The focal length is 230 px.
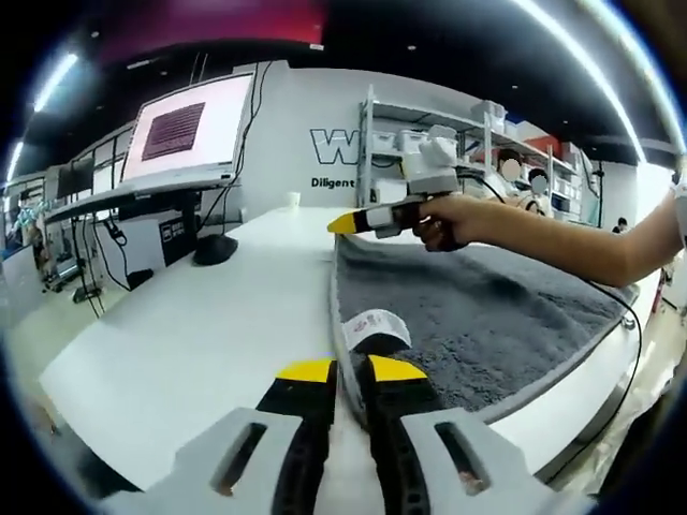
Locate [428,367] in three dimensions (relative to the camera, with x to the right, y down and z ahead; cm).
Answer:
(4.9, 6.7, 12.0)

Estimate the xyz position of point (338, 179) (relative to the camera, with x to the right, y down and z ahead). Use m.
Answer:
(-0.125, -1.097, 3.101)

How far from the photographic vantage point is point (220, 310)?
0.18m

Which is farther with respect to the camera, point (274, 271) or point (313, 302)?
point (274, 271)

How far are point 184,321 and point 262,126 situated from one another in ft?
10.63

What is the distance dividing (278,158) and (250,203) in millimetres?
720

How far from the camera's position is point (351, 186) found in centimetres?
315.0

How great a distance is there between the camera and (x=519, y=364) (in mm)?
109

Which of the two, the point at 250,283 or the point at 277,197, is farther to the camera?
the point at 277,197

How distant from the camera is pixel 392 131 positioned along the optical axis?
9.303 feet

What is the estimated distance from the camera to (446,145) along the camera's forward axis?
0.23 meters

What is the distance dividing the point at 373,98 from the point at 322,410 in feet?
9.22

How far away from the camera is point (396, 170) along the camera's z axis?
3.16m

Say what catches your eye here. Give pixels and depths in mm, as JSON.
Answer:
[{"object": "white table", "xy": [193, 333], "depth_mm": 147}, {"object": "grey fluffy towel", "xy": [472, 310], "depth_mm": 179}, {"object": "raised monitor", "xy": [185, 133], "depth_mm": 322}]

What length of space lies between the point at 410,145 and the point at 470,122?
3.307 ft

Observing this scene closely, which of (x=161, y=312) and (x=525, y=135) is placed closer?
(x=161, y=312)

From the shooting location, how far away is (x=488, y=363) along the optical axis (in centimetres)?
11.6

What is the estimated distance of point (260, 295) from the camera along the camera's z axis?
22.1cm
